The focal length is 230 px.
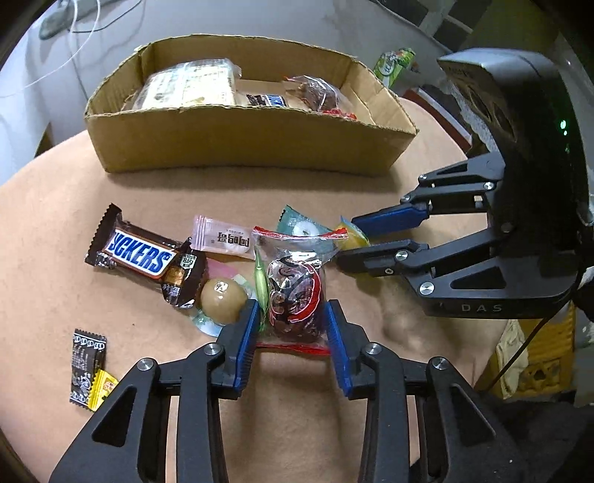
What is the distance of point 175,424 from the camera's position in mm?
86

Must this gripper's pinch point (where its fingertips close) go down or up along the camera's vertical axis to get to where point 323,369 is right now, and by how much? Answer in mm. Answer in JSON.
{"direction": "down", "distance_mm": 40}

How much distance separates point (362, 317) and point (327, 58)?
28.9cm

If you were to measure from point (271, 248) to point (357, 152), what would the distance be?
0.106 metres

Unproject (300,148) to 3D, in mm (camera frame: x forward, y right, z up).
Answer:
(153, 6, 71)

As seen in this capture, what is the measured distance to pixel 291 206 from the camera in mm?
165

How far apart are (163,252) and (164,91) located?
13.9 centimetres

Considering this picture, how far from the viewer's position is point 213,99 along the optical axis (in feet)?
0.458

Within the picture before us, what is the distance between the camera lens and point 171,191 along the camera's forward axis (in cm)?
14.4

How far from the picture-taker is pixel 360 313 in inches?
5.71

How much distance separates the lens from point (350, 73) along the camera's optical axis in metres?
0.225

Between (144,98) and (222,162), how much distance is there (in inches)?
3.75

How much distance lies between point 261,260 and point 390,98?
0.203 metres

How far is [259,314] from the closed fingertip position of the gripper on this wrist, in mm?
26

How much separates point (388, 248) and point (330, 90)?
176 millimetres

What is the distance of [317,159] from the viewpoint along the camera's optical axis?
0.170m

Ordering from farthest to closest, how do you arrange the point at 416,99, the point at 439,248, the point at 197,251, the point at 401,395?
1. the point at 416,99
2. the point at 197,251
3. the point at 439,248
4. the point at 401,395

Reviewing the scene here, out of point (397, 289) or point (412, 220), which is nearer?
point (412, 220)

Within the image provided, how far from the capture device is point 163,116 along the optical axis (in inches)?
3.86

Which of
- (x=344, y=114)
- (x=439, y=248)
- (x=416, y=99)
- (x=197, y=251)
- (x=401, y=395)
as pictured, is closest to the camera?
(x=401, y=395)

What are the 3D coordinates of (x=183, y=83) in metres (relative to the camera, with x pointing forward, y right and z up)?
(0.141, -0.093, 0.140)

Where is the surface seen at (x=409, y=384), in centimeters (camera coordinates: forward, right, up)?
(6.2, 4.1, -4.9)

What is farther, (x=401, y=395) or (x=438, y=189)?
(x=438, y=189)

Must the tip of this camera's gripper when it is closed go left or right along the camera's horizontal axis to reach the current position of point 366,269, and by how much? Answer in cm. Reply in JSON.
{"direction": "right", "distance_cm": 4.4}

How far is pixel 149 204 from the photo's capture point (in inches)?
5.33

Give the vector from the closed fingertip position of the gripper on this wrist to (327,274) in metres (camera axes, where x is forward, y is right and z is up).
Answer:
(0.021, 0.023, 0.017)

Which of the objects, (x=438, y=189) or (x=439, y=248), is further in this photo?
(x=438, y=189)
